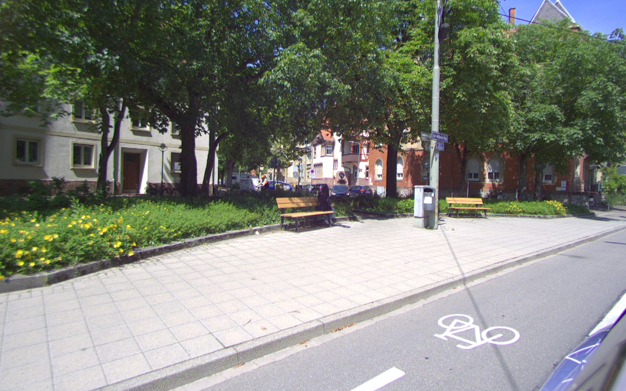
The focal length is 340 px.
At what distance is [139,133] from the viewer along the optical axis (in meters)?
25.3

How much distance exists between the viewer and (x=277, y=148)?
50891mm

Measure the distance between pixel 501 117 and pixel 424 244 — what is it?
36.9 feet

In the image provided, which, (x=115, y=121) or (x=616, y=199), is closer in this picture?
(x=115, y=121)

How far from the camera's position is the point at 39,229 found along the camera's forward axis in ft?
14.3

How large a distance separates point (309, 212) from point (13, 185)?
20601 mm

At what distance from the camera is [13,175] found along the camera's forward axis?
19625 mm

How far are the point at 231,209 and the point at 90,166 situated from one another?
1991 cm

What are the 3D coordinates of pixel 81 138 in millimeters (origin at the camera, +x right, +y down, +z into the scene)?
(-15596, -3703, 22484)

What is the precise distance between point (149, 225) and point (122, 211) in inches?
55.8

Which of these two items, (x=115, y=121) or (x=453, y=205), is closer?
(x=453, y=205)

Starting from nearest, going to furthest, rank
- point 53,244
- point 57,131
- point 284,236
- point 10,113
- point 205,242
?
point 53,244
point 205,242
point 284,236
point 10,113
point 57,131

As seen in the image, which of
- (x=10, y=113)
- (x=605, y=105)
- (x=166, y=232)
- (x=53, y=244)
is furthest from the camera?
(x=605, y=105)

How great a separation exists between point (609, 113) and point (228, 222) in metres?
22.8

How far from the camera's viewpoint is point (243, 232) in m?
7.81

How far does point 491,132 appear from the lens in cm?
1604

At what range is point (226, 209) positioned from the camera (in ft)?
27.5

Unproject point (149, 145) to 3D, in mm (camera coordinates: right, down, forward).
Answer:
(-12645, -3689, 25950)

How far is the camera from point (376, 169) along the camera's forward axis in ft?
143

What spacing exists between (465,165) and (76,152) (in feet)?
111

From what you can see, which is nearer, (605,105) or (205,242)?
(205,242)

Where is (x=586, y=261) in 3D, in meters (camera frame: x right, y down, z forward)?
(5.79, 1.34, 7.43)

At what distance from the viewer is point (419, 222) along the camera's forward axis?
36.6 feet
